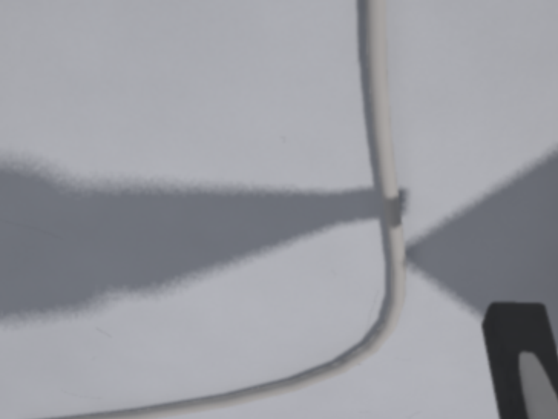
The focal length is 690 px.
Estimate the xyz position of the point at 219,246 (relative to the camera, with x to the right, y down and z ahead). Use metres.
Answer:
(-0.014, 0.009, 0.166)

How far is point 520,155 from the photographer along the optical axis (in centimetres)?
14.4

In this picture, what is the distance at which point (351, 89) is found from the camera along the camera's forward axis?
0.440 feet

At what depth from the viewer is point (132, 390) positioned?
21.2cm

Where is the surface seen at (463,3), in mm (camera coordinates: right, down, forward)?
(32, -36, 121)

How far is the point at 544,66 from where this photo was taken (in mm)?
129

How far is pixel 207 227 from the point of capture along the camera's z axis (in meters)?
0.162

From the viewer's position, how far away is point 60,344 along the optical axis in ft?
0.645

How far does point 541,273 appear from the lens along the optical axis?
6.64 inches

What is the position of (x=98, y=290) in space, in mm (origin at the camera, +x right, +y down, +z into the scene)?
(-46, 21, 179)

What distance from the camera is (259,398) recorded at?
0.206 m

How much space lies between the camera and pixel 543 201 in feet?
0.499
